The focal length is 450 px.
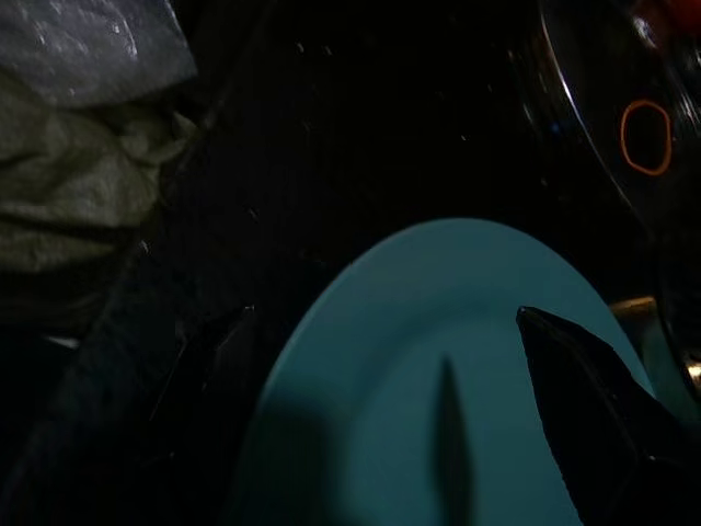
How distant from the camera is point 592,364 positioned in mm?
81

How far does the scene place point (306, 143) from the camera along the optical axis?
160 millimetres

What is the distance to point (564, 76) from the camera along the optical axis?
0.862 feet

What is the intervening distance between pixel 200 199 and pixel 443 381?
9.2 centimetres

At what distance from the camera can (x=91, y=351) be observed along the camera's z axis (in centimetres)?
10.6

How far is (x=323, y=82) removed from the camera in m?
0.170

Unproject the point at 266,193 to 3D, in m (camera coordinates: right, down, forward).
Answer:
(-0.028, -0.021, 0.147)

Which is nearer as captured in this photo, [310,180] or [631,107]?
[310,180]

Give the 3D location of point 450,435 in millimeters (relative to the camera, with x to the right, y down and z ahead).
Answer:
(32, 58, 143)

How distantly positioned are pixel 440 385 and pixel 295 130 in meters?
0.099

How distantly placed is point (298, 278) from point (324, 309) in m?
0.031

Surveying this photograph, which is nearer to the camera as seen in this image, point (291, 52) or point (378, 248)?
point (378, 248)

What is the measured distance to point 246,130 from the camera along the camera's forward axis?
146 millimetres

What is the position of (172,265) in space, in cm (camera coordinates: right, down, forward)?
(-4.9, 0.3, 12.1)

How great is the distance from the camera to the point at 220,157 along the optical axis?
0.138 metres

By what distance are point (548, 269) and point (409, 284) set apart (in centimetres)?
7.2

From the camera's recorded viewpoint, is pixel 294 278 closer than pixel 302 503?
No

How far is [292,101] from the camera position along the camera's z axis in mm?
159

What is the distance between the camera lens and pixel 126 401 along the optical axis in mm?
109

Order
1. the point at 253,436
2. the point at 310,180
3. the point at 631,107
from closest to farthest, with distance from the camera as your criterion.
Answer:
the point at 253,436 → the point at 310,180 → the point at 631,107

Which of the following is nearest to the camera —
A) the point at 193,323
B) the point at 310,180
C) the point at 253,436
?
the point at 253,436

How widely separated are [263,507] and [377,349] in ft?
0.165

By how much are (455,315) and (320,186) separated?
65 mm
